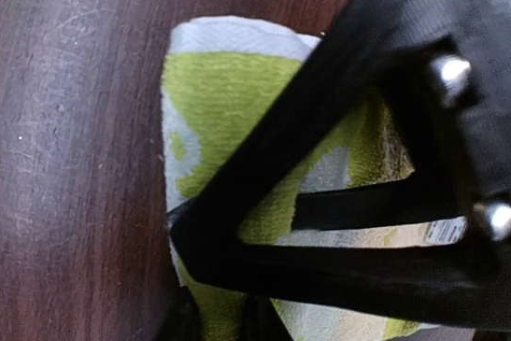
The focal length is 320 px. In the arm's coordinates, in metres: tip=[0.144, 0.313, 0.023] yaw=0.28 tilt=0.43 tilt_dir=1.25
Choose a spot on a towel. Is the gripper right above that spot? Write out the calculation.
Towel: at (229, 65)
Where the gripper would land: (221, 299)
Gap right in the image ≈ 0.001 m
Gap up in the image ≈ 0.071 m
Image right, in the arm's axes = (cos(yaw), sin(yaw)) = (cos(0.28), sin(0.28)) = (0.961, 0.276)
Image up, in the arm's axes = (-sin(yaw), cos(yaw)) = (-0.276, 0.961)
Move = gap right · image right + gap up · image up = 0.001 · (0.961, 0.276) + 0.071 · (-0.276, 0.961) = (-0.019, 0.069) m
New position = tip + move = (0.144, 0.313) + (-0.019, 0.069) = (0.125, 0.382) m
Distance to move = √((-0.019)² + 0.069²) = 0.072 m
Lined up (within 0.02 m)? 0.072 ≥ 0.02, so no
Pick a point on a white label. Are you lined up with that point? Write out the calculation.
White label: at (443, 232)
Where the gripper would land: (221, 299)
Gap right in the image ≈ 0.102 m
Gap up in the image ≈ 0.005 m
Image right, in the arm's axes = (cos(yaw), sin(yaw)) = (cos(0.28), sin(0.28)) = (0.961, 0.276)
Image up, in the arm's axes = (-sin(yaw), cos(yaw)) = (-0.276, 0.961)
Move = gap right · image right + gap up · image up = 0.102 · (0.961, 0.276) + 0.005 · (-0.276, 0.961) = (0.097, 0.033) m
New position = tip + move = (0.144, 0.313) + (0.097, 0.033) = (0.241, 0.346) m
Distance to move = √(0.097² + 0.033²) = 0.102 m
Lined up (within 0.02 m)? 0.102 ≥ 0.02, so no
